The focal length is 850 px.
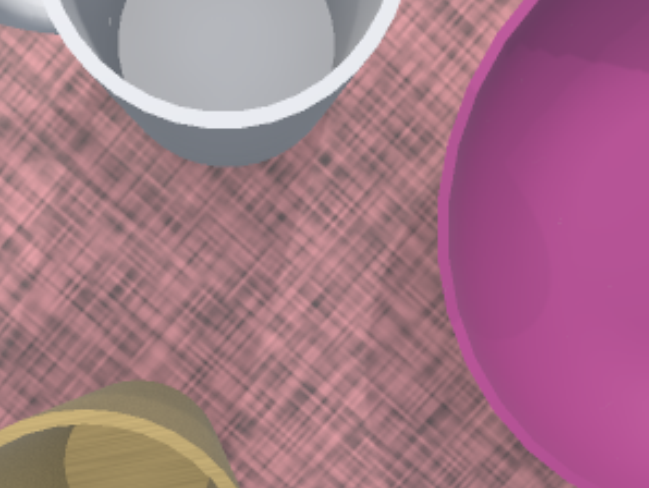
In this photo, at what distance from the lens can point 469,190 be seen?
0.24 meters

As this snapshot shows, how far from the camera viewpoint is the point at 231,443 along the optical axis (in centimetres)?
26.0

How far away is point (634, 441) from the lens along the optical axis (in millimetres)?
256

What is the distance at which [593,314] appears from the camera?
0.876ft

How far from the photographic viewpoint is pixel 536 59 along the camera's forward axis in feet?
0.81

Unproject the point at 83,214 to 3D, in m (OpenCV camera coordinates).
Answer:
(-0.073, -0.009, 0.254)

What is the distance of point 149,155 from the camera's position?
25.6 cm

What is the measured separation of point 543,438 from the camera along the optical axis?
0.24m

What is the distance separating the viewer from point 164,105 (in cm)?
15.7

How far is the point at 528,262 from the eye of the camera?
0.859 feet
